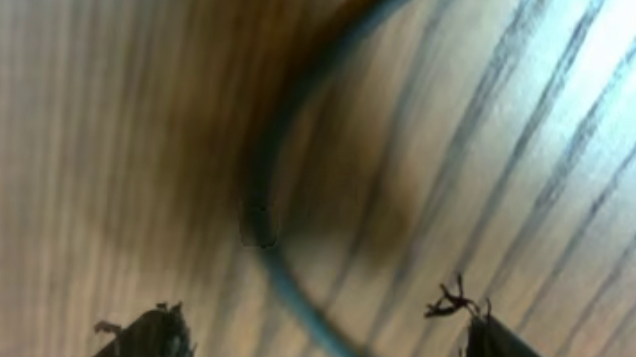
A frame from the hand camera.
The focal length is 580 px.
The picture puts the spot at column 211, row 118 at a depth of 96 mm.
The camera sees the spot at column 134, row 195 at a depth of 105 mm.
Seen from the camera, the spot at column 13, row 207 lies at a depth of 107 mm.
The real-world distance between the spot at column 418, row 116 and the spot at column 66, row 177 is approximately 62 mm.
The spot at column 111, row 120 lies at roughly 96 mm from the camera.
The spot at column 66, row 177 has a depth from the camera of 103 mm.
From the lens, the spot at column 418, row 116 is about 96 mm away.
The camera is separated from the spot at column 433, row 131 by 97 mm.
